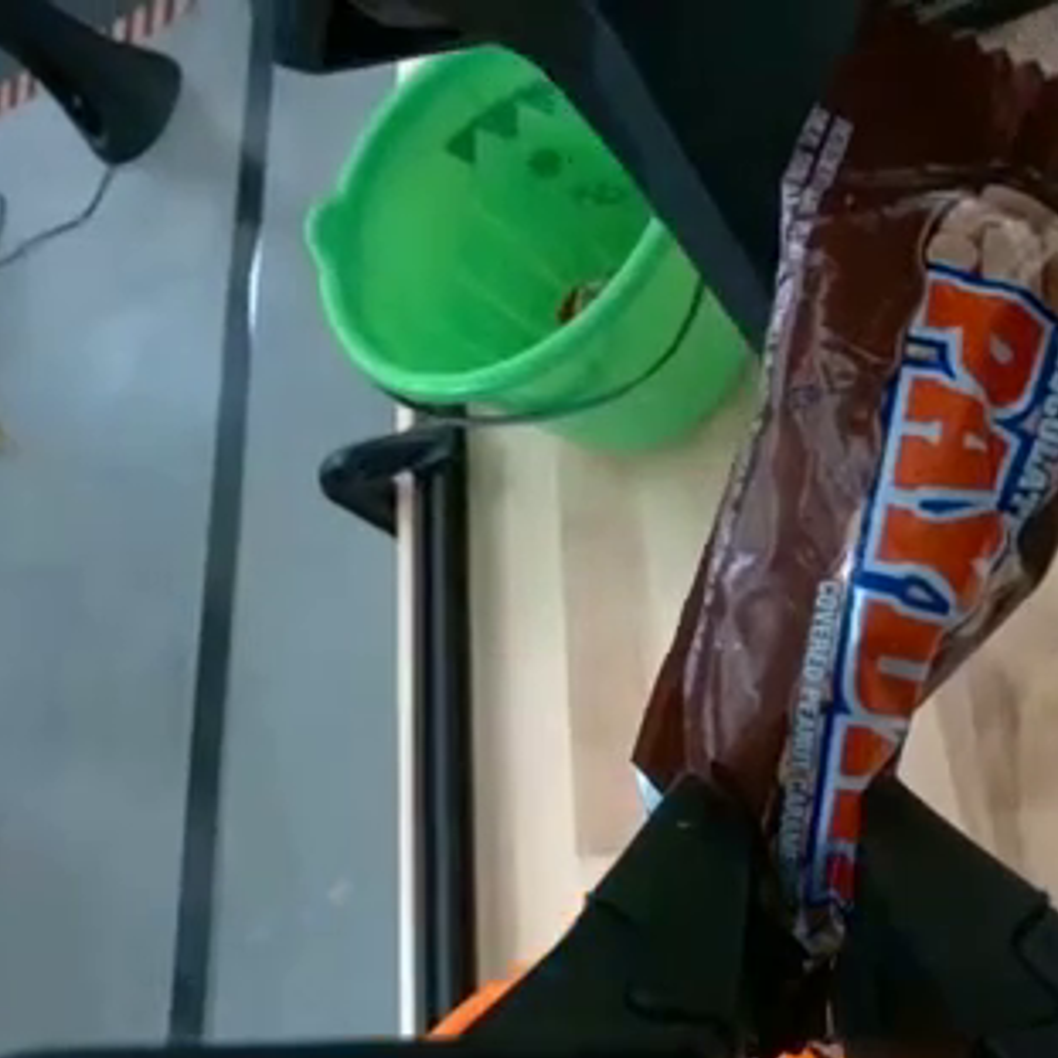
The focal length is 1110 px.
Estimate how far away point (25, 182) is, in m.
2.474
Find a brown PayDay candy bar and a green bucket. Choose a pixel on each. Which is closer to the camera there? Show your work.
Brown PayDay candy bar: pixel (967, 311), depth ≈ 8.7 cm
Green bucket: pixel (515, 294), depth ≈ 52.5 cm
Depths: 8.7 < 52.5
Answer: brown PayDay candy bar
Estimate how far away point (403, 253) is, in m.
0.473
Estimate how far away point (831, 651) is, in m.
0.093
